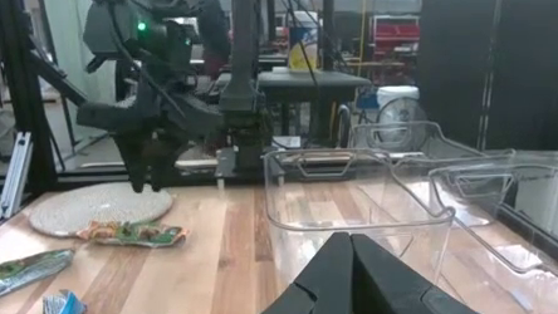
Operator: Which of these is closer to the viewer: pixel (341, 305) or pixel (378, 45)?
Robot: pixel (341, 305)
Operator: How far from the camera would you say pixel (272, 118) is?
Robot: 76.3 cm
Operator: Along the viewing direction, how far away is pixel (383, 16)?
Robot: 384.3 cm
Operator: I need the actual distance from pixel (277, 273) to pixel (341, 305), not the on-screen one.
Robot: 40.9 cm
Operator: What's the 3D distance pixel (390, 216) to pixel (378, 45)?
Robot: 359.4 cm
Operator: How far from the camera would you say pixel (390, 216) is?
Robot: 60.5 cm
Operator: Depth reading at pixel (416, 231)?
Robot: 38.4 cm
